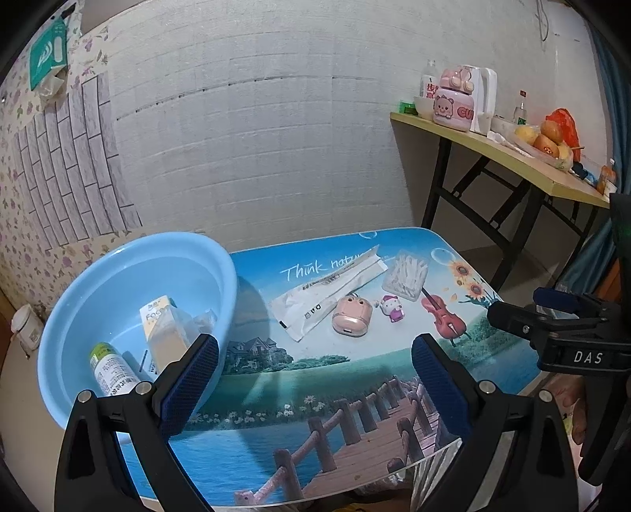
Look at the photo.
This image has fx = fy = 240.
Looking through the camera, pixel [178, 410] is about 6.4 centimetres away.
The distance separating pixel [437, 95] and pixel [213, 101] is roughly 60.4 centimetres.
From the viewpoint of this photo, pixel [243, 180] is 72.1 centimetres away.
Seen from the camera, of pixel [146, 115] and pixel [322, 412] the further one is pixel [146, 115].
